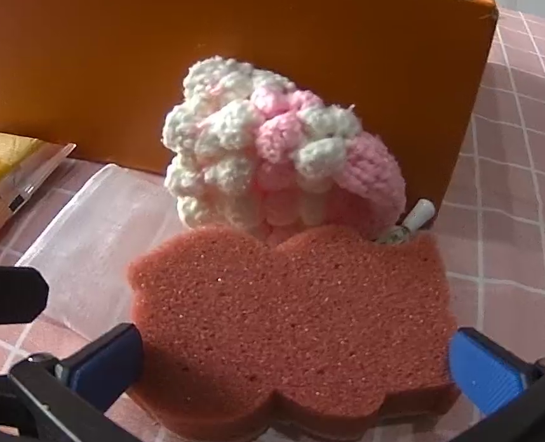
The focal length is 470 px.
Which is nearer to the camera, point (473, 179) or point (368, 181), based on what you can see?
point (368, 181)

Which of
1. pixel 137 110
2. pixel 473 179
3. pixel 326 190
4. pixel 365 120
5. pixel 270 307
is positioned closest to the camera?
pixel 270 307

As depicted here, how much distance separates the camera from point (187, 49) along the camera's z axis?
0.192 m

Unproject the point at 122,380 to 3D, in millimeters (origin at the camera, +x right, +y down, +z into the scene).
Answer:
(-40, 42, 118)

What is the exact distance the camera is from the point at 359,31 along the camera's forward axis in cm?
16.6

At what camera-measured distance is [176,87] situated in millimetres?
209

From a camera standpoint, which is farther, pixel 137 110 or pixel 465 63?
pixel 137 110

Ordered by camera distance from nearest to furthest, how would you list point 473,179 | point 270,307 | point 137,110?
1. point 270,307
2. point 137,110
3. point 473,179

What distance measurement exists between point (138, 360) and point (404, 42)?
0.466 feet

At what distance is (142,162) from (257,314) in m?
0.140

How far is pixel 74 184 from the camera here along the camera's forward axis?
0.824 ft

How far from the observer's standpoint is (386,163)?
0.533 feet

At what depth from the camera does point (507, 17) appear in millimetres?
429

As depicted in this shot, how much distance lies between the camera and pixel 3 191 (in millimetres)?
222

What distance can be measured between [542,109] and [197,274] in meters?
0.293

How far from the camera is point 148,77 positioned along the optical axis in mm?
208

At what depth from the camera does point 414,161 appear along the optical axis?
20.3 cm

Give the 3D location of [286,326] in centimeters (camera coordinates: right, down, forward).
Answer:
(0.4, 3.2, 14.1)

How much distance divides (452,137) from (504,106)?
0.518 ft

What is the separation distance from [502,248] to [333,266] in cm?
11.6

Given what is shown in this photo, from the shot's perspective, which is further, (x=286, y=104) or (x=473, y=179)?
(x=473, y=179)

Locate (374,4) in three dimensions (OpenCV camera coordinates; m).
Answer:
(0.036, -0.078, 0.156)

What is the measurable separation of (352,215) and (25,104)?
19.9 cm
